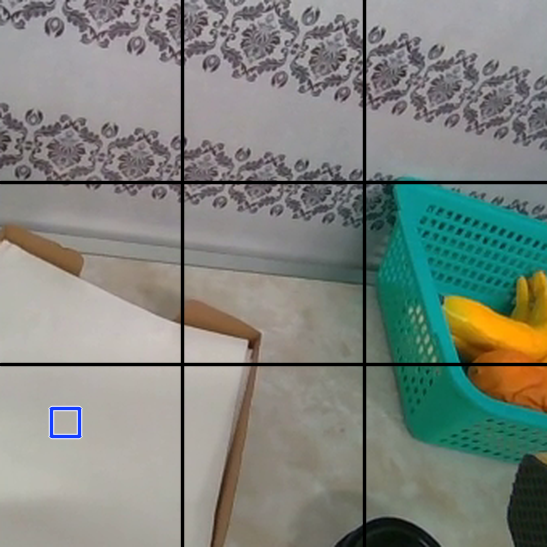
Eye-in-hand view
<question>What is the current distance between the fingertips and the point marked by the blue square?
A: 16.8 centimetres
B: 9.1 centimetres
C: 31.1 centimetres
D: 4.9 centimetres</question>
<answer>C</answer>
